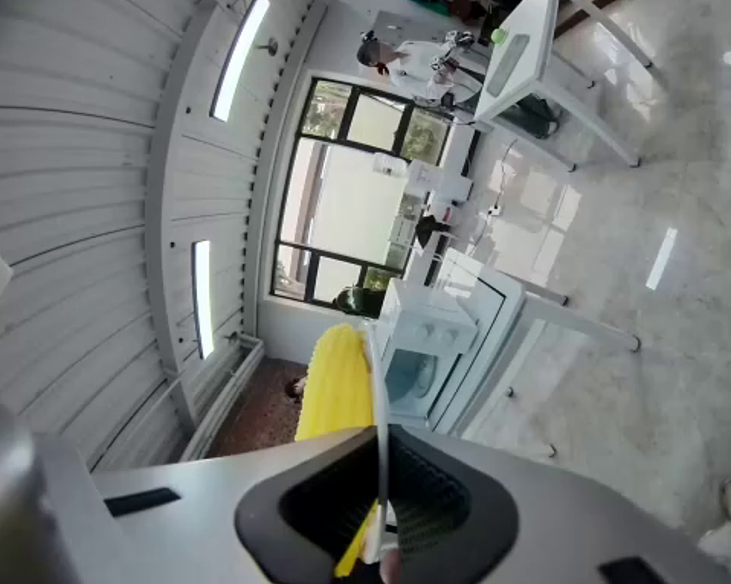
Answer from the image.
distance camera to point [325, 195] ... 3.52 meters
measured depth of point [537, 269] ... 1.35 meters
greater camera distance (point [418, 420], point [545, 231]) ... Point [545, 231]
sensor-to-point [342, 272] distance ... 3.86 meters
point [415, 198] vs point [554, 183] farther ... Point [415, 198]
